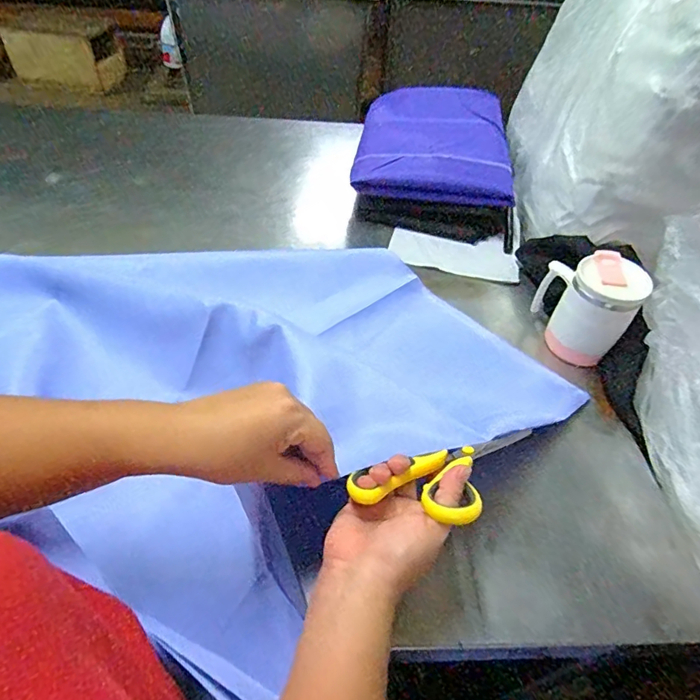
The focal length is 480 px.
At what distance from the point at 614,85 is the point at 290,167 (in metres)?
0.589

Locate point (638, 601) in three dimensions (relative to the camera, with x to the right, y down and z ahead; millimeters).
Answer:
(276, 241, 459)

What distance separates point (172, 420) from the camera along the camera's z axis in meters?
0.316

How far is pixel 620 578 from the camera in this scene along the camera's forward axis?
0.475 meters

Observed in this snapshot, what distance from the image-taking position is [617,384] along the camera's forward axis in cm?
62.0

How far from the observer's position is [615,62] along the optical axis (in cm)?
61.8

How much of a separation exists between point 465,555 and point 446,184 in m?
0.581

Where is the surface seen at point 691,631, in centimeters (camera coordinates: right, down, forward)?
(31.7, 26.0, 44.3)

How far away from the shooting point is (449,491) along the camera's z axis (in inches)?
13.43

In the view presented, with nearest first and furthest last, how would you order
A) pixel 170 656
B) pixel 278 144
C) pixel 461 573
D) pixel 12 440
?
pixel 12 440, pixel 170 656, pixel 461 573, pixel 278 144

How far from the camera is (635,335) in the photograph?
0.617 m

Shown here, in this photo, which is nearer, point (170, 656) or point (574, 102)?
point (170, 656)

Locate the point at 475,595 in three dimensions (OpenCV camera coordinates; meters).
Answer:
(0.120, 0.235, 0.457)

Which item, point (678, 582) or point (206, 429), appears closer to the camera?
point (206, 429)

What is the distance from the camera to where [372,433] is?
0.429m

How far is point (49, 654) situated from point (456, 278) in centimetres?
67.9

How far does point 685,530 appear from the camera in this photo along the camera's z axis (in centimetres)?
53.5

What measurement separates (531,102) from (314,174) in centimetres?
43.6

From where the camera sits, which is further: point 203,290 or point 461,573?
point 203,290

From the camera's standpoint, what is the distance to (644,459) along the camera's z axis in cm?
58.2

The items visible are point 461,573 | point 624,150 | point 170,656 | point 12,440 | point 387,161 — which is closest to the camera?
point 12,440

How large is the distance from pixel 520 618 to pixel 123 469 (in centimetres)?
37.4

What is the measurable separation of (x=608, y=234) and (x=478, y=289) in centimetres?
19.6
